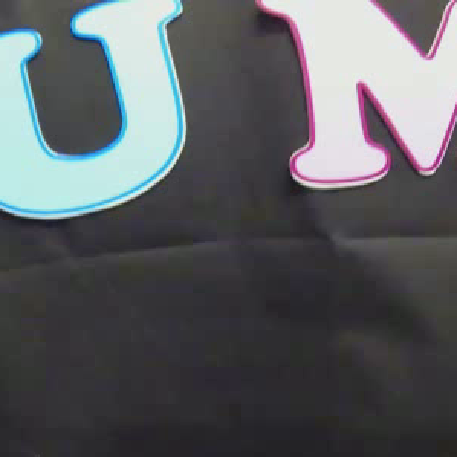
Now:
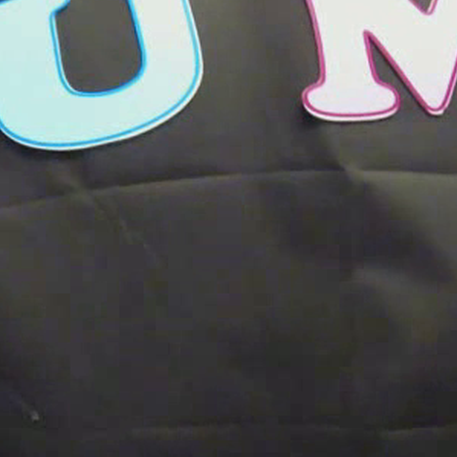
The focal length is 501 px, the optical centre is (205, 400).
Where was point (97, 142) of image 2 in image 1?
[80, 211]
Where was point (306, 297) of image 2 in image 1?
[291, 359]
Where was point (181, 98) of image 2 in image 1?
[164, 163]
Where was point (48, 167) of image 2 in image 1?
[33, 233]
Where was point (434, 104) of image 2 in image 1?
[427, 164]
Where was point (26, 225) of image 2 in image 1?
[17, 291]
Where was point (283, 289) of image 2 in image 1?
[269, 353]
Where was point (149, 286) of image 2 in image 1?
[140, 350]
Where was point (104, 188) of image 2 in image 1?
[91, 256]
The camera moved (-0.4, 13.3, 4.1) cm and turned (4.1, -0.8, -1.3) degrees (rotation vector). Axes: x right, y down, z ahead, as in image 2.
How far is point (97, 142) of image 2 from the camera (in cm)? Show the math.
In image 1: (80, 211)
Lens distortion: too large to triangulate
Depth by eye ~ 51.9 cm
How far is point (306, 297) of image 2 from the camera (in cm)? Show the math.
In image 1: (291, 359)
Lens distortion: too large to triangulate
Depth by eye ~ 59.5 cm
